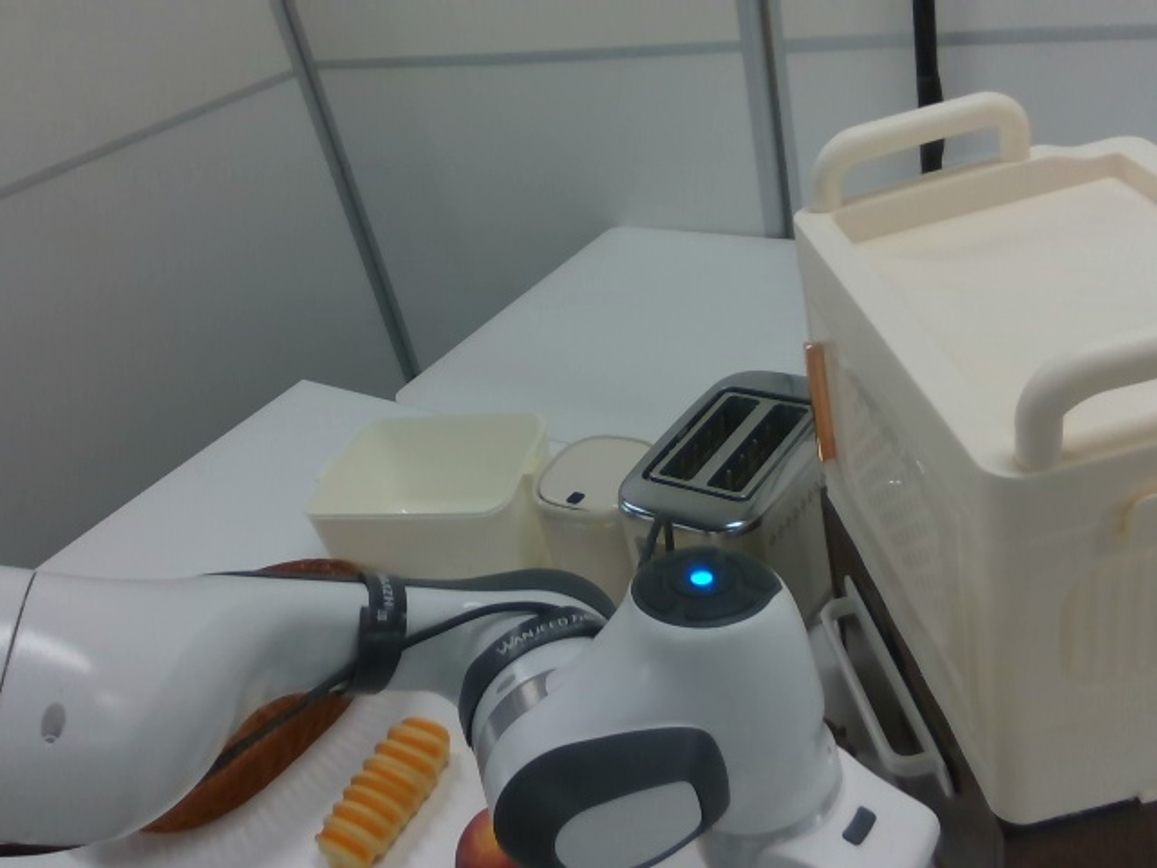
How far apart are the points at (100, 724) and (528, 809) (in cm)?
18.9
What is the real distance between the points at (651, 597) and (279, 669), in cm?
18.8
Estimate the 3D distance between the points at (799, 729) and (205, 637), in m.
0.277
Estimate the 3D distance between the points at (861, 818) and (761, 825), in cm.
5.3
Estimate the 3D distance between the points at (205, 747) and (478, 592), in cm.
18.1
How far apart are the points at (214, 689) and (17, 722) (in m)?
0.077
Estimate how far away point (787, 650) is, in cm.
51.0
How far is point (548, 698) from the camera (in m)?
0.524
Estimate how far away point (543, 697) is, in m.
0.528
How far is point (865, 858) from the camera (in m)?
0.541
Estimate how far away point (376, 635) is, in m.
0.571
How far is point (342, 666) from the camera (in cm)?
57.1
